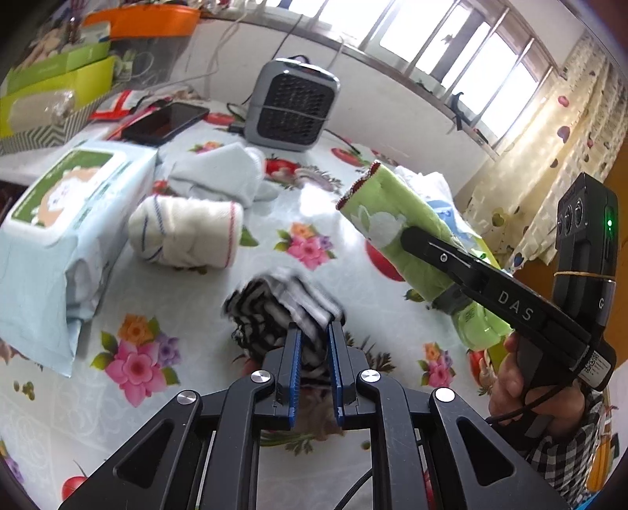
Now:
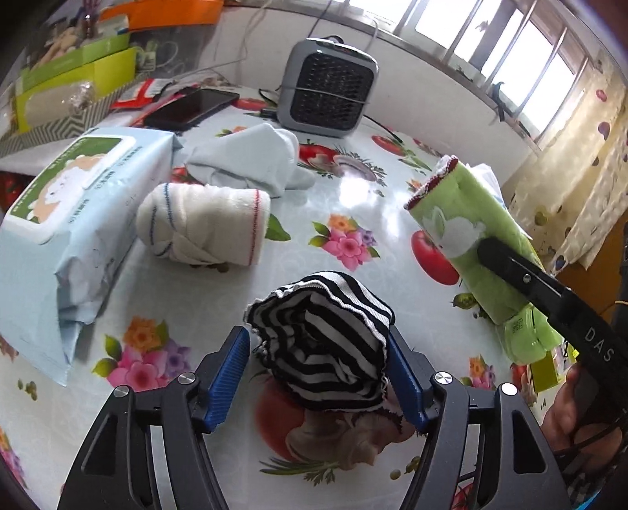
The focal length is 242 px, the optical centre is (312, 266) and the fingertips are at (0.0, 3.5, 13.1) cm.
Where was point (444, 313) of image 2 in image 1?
[398, 305]
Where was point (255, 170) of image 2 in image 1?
[227, 184]
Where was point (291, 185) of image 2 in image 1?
[258, 198]
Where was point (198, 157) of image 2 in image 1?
[178, 172]
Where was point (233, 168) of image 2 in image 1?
[209, 183]
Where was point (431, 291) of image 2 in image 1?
[385, 287]
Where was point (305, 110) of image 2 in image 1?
[271, 127]
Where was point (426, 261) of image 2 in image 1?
[378, 261]
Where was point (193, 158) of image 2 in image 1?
[174, 173]
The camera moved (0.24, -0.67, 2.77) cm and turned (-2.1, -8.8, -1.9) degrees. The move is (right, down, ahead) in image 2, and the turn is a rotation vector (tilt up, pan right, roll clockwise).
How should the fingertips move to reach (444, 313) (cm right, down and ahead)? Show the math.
In image 1: (398, 305)
Lens distortion: too large to triangulate
Estimated depth ≈ 18.3 cm
Right of the camera ≈ 11.3 cm
Down from the camera ≈ 4.0 cm
Offset = (right, down, depth) - fingertips = (11.3, 4.0, 18.3) - (0.0, 3.5, 13.1) = (11.3, 0.5, 5.2) cm
Between the fingers? no
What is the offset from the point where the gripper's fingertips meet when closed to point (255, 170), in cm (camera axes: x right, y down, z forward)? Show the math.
In image 1: (227, 184)
Lens distortion: too large to triangulate
Estimated depth ≈ 15.7 cm
Right of the camera ≈ -4.0 cm
Down from the camera ≈ -6.8 cm
Offset = (right, down, depth) - fingertips = (-4.0, -6.8, 15.7) - (0.0, 3.5, 13.1) = (-4.0, -10.3, 2.6) cm
Between the fingers? no
